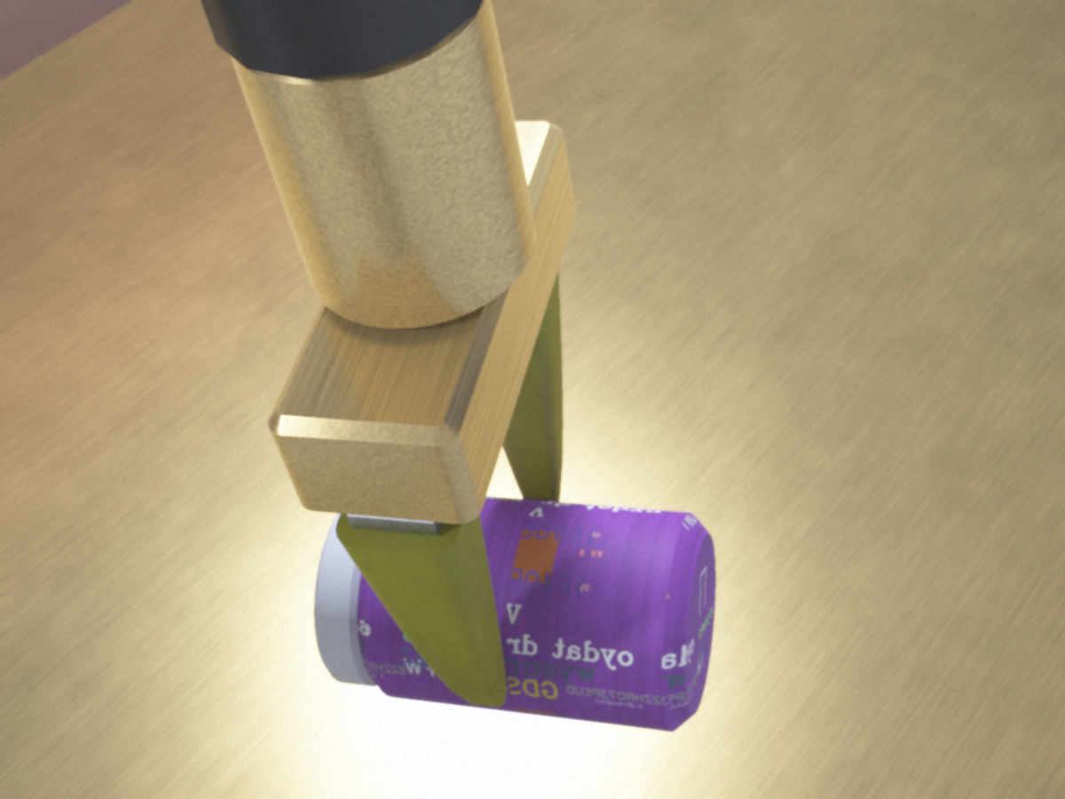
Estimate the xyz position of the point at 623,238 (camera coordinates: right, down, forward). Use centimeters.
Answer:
(4.9, -8.6, 79.9)

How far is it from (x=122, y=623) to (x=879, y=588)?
331 millimetres

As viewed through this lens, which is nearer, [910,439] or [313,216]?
[313,216]

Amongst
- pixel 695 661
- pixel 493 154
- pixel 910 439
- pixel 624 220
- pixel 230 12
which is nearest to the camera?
pixel 230 12

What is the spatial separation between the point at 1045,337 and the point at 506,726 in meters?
0.346

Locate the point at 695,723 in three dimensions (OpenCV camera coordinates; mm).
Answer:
(67, 134, 613)

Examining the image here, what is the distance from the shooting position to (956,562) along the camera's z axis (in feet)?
2.181

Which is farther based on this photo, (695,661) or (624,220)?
(624,220)

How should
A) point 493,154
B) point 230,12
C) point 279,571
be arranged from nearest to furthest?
point 230,12 → point 493,154 → point 279,571

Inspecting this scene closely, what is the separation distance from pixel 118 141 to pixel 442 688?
495mm

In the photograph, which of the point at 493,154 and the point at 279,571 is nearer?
the point at 493,154

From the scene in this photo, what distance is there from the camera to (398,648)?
0.464 m

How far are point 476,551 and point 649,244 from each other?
43.3 cm

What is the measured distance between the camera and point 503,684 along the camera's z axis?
1.470 feet

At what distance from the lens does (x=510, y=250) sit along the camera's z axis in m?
0.356

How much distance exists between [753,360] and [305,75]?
46.8 cm

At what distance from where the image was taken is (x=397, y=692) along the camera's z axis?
47.8 cm

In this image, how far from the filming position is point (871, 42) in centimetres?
91.1

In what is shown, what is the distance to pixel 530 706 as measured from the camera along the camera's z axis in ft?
1.527

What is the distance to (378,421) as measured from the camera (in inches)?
13.42

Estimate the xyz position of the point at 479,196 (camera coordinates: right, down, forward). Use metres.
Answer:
(-0.012, -0.046, 0.339)

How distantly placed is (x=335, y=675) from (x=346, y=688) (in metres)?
0.143

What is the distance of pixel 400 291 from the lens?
0.348 m
